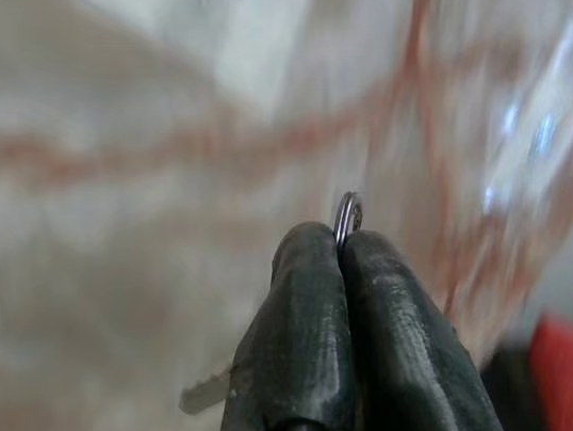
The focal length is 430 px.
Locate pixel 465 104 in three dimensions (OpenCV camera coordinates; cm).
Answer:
(11.5, -7.2, 27.5)

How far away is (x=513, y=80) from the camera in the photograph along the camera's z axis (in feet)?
0.945

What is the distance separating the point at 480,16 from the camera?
24.3 cm

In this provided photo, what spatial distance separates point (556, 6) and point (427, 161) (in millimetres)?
128

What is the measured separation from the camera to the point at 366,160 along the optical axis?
251 mm

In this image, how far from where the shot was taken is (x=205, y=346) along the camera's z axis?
0.254 metres

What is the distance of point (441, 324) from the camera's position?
6.2cm

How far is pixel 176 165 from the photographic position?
189 millimetres

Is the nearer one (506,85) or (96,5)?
(96,5)

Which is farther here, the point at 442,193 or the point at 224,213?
the point at 442,193

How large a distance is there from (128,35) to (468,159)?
9.45 inches

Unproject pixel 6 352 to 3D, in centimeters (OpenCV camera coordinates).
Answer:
(-12.5, 6.1, 19.3)

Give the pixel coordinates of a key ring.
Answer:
(348, 213)

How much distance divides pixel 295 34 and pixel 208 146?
0.062m

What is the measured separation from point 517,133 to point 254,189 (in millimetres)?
224

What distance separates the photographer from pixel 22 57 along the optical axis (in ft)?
0.473

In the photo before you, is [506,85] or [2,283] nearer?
[2,283]

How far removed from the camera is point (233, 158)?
20.2 cm
